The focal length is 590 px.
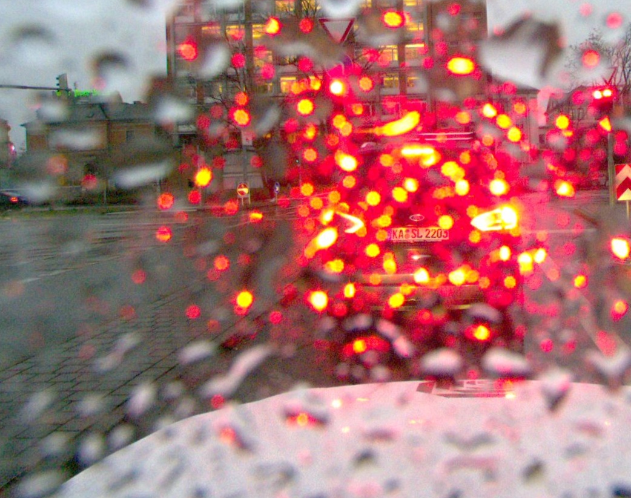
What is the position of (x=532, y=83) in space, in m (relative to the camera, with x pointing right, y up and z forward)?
(5.77, 4.28, 14.51)

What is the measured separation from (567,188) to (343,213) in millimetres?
8581

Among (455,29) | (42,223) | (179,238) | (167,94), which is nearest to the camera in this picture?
(455,29)

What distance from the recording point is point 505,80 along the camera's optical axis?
48.2ft

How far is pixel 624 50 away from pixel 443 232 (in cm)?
1187

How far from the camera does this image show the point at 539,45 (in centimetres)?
1417

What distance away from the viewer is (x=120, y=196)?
217 ft

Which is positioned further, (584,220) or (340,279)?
(584,220)

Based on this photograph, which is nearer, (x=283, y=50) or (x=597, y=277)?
(x=597, y=277)

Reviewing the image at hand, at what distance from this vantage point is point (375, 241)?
4.87m

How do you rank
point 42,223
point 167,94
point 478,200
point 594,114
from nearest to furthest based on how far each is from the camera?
point 478,200 < point 594,114 < point 42,223 < point 167,94

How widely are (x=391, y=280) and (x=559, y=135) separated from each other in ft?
28.2

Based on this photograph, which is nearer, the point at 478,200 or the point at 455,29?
the point at 478,200

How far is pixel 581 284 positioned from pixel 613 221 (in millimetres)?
1480

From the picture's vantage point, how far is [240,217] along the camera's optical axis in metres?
30.6

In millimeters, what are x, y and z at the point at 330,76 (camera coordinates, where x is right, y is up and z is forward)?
(348, 3655, 12620)

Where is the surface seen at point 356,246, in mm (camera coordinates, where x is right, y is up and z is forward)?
(367, 18, 4904)

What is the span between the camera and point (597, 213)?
11513 mm

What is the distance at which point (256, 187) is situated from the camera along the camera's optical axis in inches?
1200

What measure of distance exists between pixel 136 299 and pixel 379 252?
12.4 feet

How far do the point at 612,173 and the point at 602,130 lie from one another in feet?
3.10

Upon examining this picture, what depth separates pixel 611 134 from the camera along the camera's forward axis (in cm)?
1117

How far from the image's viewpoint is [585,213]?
38.0 feet
